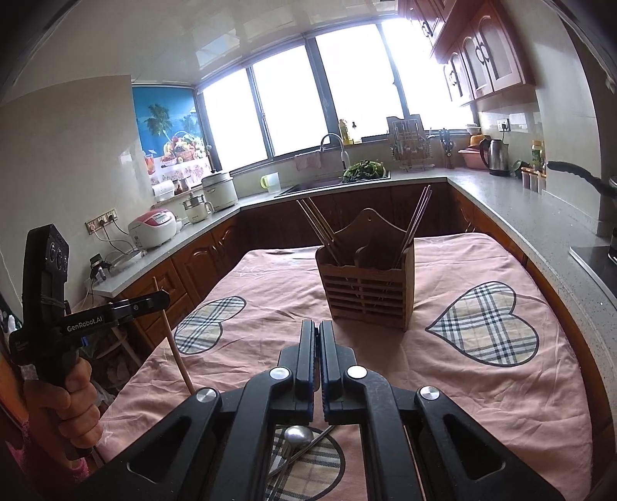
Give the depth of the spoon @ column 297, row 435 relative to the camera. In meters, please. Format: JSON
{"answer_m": 0.236}

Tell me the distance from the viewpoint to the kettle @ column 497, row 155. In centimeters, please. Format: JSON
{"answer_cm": 98.1}

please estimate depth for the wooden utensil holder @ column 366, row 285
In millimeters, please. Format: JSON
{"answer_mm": 361}

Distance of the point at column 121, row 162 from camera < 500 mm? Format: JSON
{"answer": false}

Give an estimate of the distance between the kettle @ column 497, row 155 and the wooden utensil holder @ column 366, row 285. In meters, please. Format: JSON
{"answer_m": 1.366}

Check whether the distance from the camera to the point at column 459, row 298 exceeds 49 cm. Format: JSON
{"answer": false}

